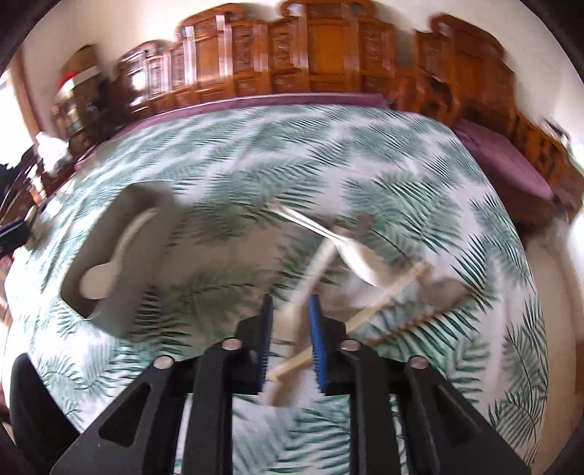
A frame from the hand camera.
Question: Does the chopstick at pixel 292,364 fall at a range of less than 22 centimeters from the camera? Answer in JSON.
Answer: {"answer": true}

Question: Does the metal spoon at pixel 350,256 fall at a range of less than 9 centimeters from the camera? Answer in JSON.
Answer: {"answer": false}

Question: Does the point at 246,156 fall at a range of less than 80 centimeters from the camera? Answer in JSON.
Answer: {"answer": true}

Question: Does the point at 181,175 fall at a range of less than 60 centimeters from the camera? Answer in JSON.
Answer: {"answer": true}

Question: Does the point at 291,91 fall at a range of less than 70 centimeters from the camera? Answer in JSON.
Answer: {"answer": false}

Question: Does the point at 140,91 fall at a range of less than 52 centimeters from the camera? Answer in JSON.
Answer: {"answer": false}

